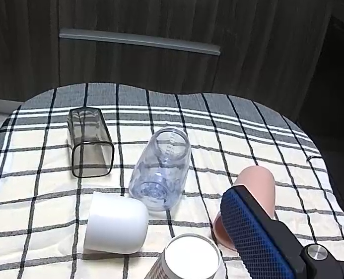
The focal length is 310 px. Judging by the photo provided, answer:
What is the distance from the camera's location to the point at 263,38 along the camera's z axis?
1068 mm

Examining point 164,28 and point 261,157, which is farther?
point 164,28

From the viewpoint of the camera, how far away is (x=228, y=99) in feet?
2.23

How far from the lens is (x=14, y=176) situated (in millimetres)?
394

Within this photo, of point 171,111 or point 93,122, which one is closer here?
point 93,122

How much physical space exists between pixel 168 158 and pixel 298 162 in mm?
282

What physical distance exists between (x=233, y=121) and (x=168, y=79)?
1.940 feet

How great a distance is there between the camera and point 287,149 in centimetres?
57.2

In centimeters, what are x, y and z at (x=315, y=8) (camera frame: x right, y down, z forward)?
(57.7, -45.9, 99.4)

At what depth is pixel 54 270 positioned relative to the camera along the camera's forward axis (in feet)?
1.00

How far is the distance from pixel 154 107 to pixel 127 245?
0.34 meters

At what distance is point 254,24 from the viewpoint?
40.55 inches

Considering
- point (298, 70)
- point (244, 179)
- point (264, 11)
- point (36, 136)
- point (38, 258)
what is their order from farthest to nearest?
point (298, 70) > point (264, 11) > point (36, 136) > point (244, 179) > point (38, 258)

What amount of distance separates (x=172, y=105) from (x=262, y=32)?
0.64 metres

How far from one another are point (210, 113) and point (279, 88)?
2.314 feet

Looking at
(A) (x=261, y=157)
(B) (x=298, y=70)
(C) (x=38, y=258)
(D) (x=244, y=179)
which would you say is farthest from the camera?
(B) (x=298, y=70)

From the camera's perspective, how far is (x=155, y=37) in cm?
104.7

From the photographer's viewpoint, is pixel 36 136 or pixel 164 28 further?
pixel 164 28

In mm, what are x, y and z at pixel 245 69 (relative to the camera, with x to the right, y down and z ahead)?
(295, -260, 1144)

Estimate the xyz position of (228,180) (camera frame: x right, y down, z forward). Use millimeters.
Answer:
(92, 67, 480)

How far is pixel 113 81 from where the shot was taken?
3.753ft

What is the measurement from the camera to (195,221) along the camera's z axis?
407mm

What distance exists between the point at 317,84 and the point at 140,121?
86.1 centimetres
